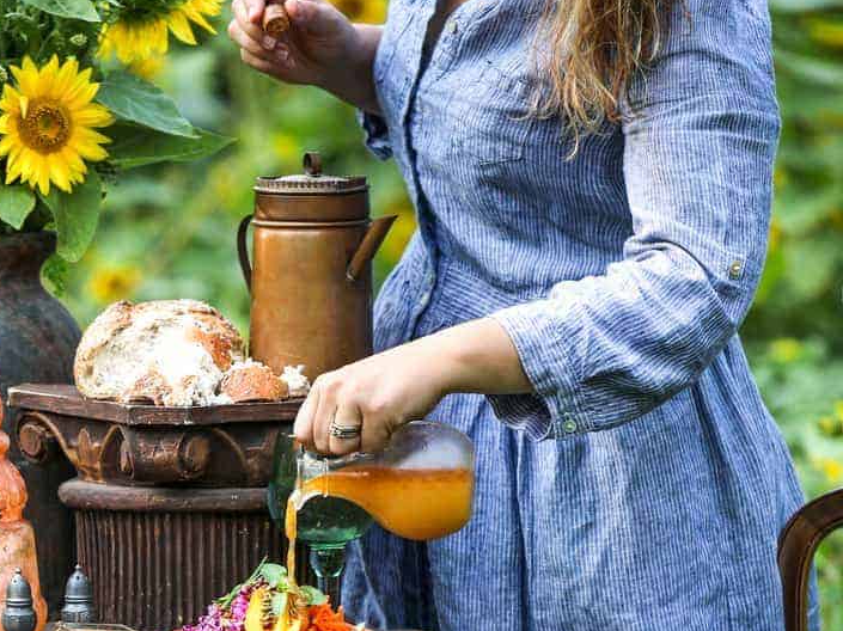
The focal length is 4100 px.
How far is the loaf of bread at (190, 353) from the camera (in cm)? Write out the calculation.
Endpoints: (73, 367), (301, 368)
True size ≈ 21.8 cm
Size in the image = √((301 - 73)² + (368 - 367)²) = 228 px
Distance = focal length · true size / size in the image = 4100 · 21.8 / 228 = 392.0 cm
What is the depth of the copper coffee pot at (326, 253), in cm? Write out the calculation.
Endpoints: (313, 153), (313, 381)
True size ≈ 22.4 cm
Size in the image = 381 - 153 = 228 px
Distance = focal length · true size / size in the image = 4100 · 22.4 / 228 = 402.8 cm
